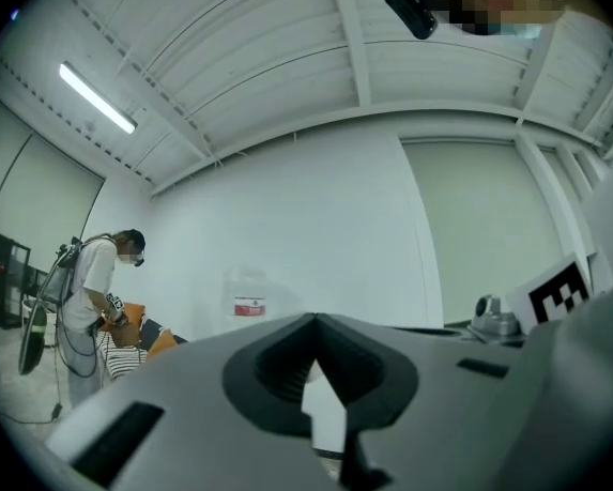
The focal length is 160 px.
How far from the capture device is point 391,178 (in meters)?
1.032

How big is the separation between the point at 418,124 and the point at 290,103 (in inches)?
49.35

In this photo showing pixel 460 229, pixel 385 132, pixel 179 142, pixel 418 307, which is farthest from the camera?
pixel 179 142

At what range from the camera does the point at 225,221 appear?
4.903 feet

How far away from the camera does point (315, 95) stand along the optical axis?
1173 millimetres

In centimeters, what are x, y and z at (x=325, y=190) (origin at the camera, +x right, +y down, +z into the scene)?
(14.5, -41.7, 118.3)

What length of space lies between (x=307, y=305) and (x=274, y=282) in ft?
0.934

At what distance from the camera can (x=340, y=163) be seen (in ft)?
3.997

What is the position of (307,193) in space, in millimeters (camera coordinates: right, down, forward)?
(6, -415, 1237)

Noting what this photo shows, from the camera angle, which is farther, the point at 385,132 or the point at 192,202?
the point at 192,202

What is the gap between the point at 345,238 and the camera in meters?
1.024

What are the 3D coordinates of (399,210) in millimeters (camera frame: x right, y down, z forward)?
(611, -229, 948)

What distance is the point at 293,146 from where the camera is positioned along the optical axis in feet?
4.898

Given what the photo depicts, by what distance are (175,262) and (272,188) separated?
144.2 cm

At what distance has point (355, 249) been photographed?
0.977 m

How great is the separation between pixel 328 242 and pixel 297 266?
26.5 centimetres

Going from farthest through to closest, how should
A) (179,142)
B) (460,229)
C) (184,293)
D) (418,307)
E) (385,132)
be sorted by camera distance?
1. (179,142)
2. (184,293)
3. (385,132)
4. (460,229)
5. (418,307)

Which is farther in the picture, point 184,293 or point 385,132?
point 184,293

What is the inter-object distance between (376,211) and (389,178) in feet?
1.003

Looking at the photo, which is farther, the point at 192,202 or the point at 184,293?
the point at 192,202

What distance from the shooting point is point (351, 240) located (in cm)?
100.6

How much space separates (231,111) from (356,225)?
1.742 meters

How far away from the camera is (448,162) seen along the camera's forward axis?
40.79 inches
